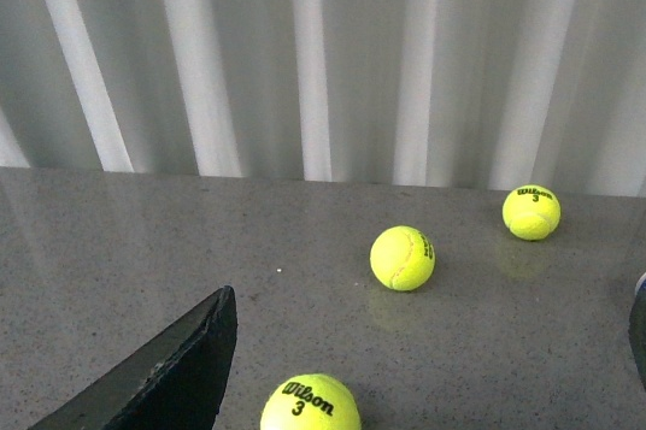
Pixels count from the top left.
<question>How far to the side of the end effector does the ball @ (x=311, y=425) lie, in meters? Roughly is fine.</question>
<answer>Seen from the wrist camera, the ball @ (x=311, y=425) is offset from the fingertips by 0.06 m left.</answer>
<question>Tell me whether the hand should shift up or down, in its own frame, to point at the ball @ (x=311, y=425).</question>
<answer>In the gripper frame, the vertical direction toward the ball @ (x=311, y=425) is down.</answer>
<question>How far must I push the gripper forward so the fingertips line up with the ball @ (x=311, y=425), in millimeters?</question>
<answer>Depth-wise, along the approach, the ball @ (x=311, y=425) lies in front of the fingers by 118 mm.</answer>
